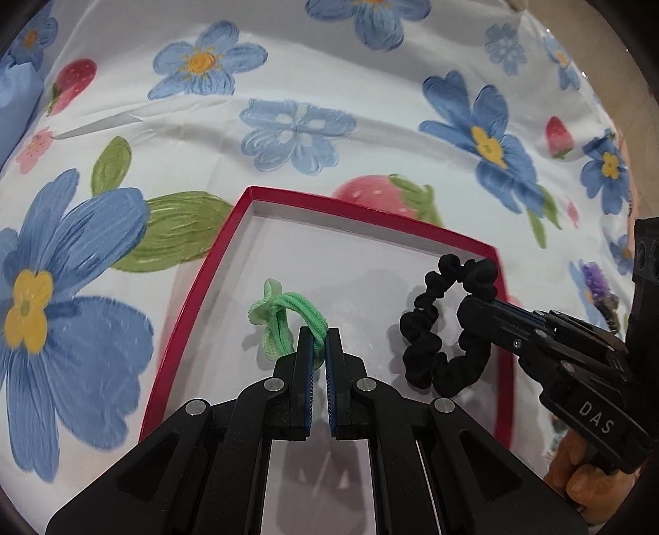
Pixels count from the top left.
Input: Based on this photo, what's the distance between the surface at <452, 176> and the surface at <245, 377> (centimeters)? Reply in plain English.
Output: The Euclidean distance from the surface at <452, 176> to the surface at <245, 377> measures 28.0 centimeters.
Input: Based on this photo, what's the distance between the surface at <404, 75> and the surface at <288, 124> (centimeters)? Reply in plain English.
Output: The Euclidean distance from the surface at <404, 75> to the surface at <288, 124> measures 20.3 centimeters.
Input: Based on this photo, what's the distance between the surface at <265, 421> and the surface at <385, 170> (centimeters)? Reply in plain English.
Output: The Euclidean distance from the surface at <265, 421> to the surface at <385, 170> measures 22.9 centimeters.
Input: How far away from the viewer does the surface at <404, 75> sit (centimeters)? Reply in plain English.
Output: Measured from the camera, the surface at <404, 75> is 26.2 centimeters away.
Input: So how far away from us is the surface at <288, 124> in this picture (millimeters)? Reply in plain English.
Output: From where the picture was taken, the surface at <288, 124> is about 216 millimeters away.
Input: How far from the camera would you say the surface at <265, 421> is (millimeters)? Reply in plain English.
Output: The z-distance from the camera to the surface at <265, 421> is 65 millimeters.
